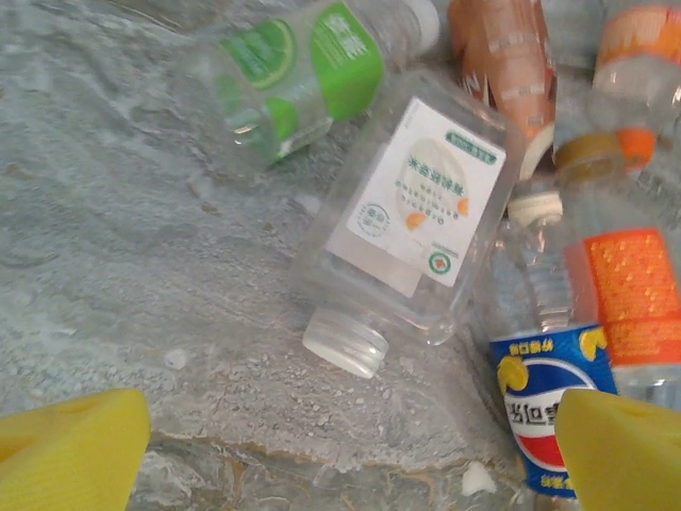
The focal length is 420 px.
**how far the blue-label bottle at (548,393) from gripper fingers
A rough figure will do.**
The blue-label bottle at (548,393) is located 15 cm from the end effector's fingertips.

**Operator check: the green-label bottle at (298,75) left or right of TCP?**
Horizontally, the green-label bottle at (298,75) is offset from the gripper to the left.

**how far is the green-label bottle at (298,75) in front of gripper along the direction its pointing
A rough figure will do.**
Counting only the direction the gripper points, the green-label bottle at (298,75) is ahead of the jaw tips by 15 cm.

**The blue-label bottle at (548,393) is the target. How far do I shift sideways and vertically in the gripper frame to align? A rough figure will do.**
To line the gripper up with the blue-label bottle at (548,393) in its own frame, it should move 10 cm right and 8 cm down.

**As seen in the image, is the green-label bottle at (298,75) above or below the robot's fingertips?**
The green-label bottle at (298,75) appears above the robot's fingertips in the image.

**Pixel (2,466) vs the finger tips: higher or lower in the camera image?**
Pixel (2,466) is lower in the camera image.

